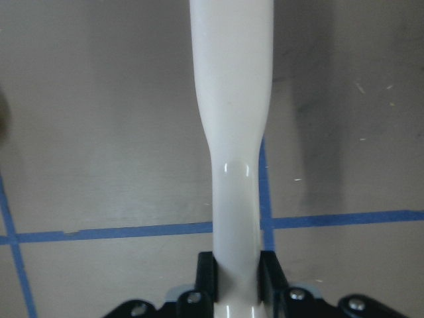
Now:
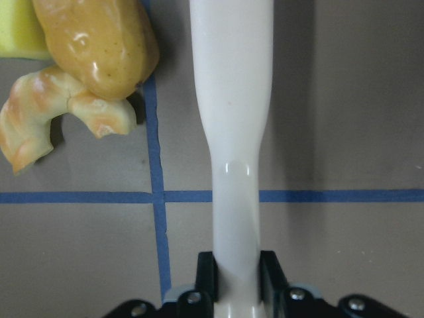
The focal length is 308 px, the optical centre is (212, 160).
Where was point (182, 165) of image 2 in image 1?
[26, 210]
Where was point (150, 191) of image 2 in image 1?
[5, 234]
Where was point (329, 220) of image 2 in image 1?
[147, 250]
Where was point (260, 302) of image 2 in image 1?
moved
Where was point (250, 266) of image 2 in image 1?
moved
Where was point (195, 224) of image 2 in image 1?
[44, 258]
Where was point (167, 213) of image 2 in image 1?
[21, 250]
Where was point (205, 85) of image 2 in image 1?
moved
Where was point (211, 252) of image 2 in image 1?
on the gripper
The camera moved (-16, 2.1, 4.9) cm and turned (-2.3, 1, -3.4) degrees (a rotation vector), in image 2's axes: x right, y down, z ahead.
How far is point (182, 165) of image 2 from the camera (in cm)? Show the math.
Match in image 1: (26, 210)
Lens distortion: small
With the camera's turn undone = (26, 210) rotated by (2.3, -1, 3.4) degrees = (17, 187)
Shift in x = 17 - 182 = -165 px
Pixels from centre = 17 - 212 = -195 px
Depth = (focal length * move right - pixels from centre * move ahead) / shift = (308 * (-16) - (-195) * 4.9) / (-165) = (-4928 - (-955.5)) / (-165) = -3972.5 / (-165) = 24.1 cm
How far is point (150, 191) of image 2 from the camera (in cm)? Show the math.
Match in image 1: (5, 234)
Lens distortion: small
With the camera's turn undone = (5, 234) rotated by (2.3, -1, 3.4) degrees = (-5, 209)
Shift in x = -5 - 150 = -155 px
Pixels from centre = -5 - 212 = -217 px
Depth = (focal length * move right - pixels from centre * move ahead) / shift = (308 * (-16) - (-217) * 4.9) / (-155) = (-4928 - (-1063.3)) / (-155) = -3864.7 / (-155) = 24.9 cm
